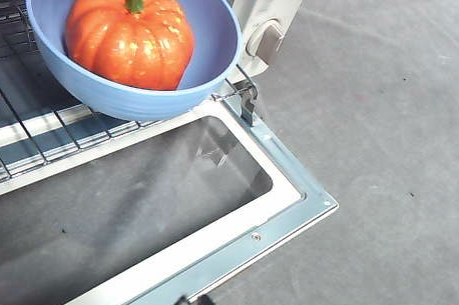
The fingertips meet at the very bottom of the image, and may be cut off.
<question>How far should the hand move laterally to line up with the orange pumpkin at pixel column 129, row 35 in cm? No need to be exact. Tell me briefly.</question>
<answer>I'd say 4 cm left.</answer>
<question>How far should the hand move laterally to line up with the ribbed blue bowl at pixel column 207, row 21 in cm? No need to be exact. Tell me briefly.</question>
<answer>I'd say 1 cm right.</answer>
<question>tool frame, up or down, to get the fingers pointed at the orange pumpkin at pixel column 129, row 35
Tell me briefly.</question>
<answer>Move up.</answer>
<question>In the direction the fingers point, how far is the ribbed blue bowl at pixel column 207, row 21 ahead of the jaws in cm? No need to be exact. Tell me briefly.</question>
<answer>That'd be 25 cm.</answer>
